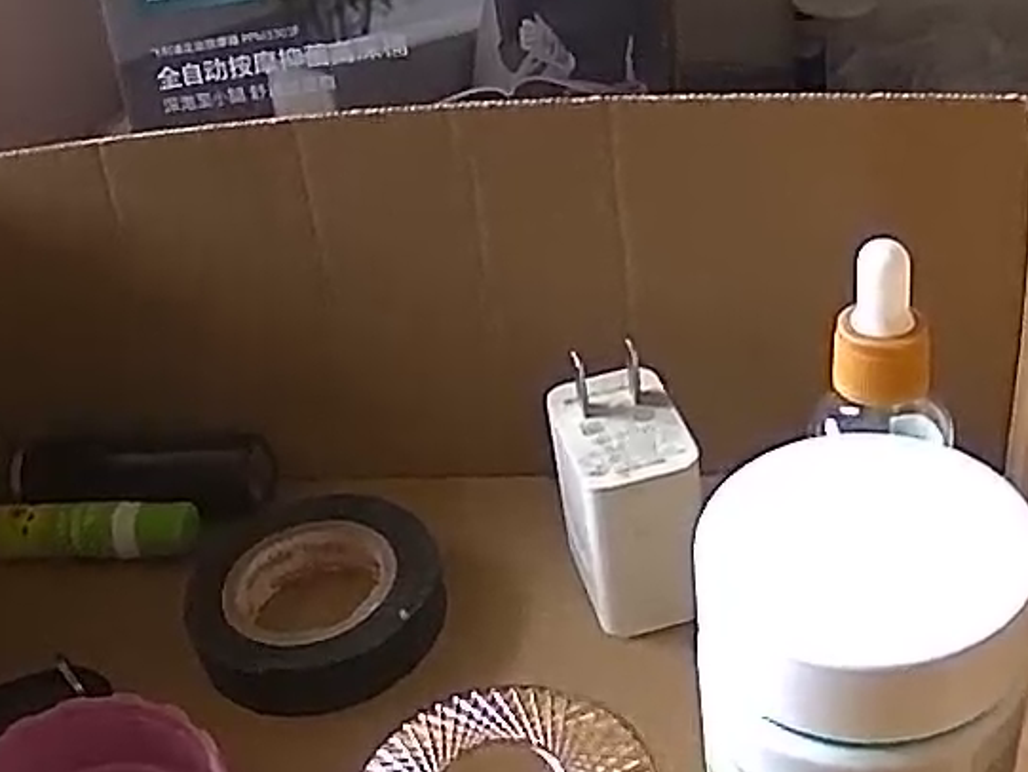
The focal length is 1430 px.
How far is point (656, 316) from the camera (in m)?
0.36
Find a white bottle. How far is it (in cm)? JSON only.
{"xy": [865, 579], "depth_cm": 20.2}
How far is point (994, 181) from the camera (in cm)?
32.1
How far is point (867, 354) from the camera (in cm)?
29.4
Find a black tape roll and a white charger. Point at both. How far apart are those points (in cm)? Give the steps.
Black tape roll: pixel (284, 655), depth ≈ 33.1 cm
White charger: pixel (622, 440), depth ≈ 32.9 cm
Gap across the image ≈ 9.5 cm
Depth gap = 33.1 - 32.9 = 0.2 cm
Straight-line distance = √(gap across the image² + depth gap²) = √(9.5² + 0.2²) = 9.5 cm
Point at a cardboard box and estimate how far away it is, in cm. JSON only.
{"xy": [369, 295], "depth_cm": 36.3}
